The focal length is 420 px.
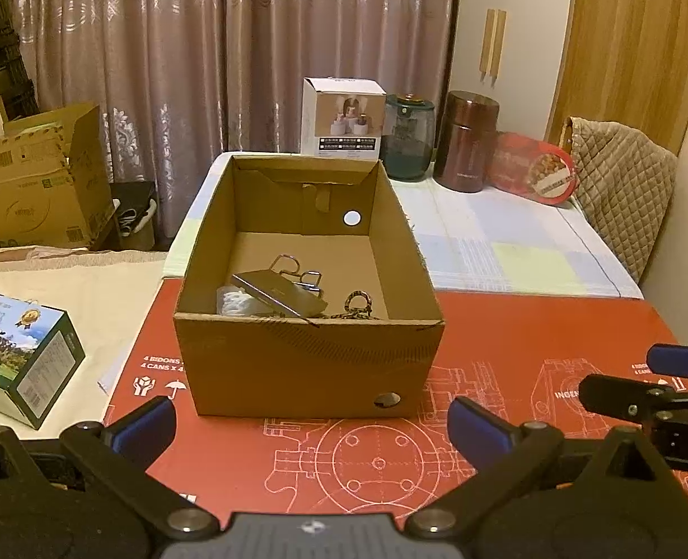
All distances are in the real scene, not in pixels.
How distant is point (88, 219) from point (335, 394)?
3.599 ft

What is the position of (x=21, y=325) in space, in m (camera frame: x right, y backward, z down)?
(-0.600, -0.607, 0.080)

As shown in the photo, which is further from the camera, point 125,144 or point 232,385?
point 125,144

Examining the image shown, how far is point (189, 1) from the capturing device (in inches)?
50.29

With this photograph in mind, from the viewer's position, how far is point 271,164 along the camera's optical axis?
0.563 meters

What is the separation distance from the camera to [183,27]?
1333mm

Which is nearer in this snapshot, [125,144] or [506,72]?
[506,72]

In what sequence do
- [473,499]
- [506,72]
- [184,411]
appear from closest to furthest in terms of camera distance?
[473,499] < [184,411] < [506,72]

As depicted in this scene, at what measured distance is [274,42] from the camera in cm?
139.6

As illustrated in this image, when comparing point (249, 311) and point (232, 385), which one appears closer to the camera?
point (232, 385)

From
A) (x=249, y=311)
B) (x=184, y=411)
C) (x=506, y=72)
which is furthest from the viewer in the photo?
(x=506, y=72)

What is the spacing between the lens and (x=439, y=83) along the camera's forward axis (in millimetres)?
1550

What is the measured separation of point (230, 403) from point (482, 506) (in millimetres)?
330

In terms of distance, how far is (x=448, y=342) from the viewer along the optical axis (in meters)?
0.486

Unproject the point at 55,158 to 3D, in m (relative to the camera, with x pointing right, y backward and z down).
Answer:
(-0.784, -0.916, -0.346)

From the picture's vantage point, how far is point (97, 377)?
26.90 inches

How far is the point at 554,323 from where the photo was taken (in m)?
0.531

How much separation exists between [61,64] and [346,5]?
3.995 ft

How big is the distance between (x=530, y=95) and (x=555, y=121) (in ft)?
0.422

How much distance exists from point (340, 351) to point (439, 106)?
5.099 ft

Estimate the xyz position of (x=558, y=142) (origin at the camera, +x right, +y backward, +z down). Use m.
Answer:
(0.530, -0.888, -0.337)

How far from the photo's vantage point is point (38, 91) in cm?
137.6

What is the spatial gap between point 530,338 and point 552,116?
634 millimetres
